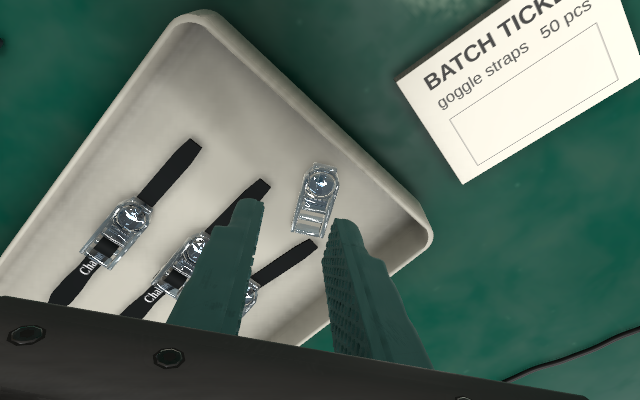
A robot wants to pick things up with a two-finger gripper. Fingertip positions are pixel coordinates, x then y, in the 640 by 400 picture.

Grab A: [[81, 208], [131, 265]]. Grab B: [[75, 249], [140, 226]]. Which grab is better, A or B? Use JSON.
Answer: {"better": "A", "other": "blocked"}

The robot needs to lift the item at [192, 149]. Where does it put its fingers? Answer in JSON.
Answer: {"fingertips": [[101, 192], [172, 222]]}

